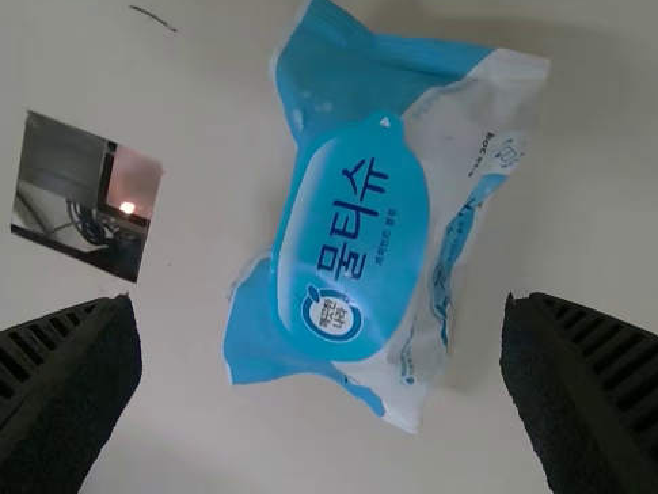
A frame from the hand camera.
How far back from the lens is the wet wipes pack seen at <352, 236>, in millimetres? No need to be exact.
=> 157
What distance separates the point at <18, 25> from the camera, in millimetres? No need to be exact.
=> 247
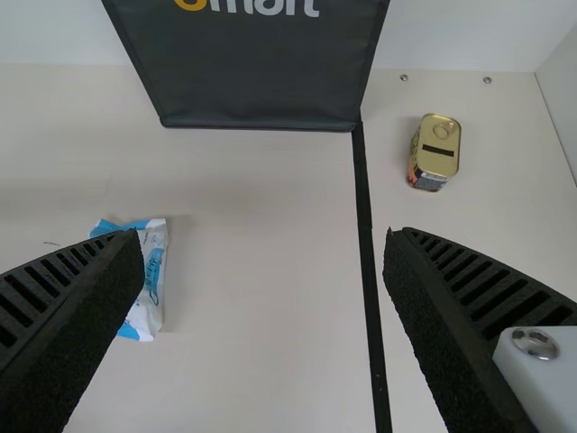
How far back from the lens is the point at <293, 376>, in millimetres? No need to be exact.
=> 396
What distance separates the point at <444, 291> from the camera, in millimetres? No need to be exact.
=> 82
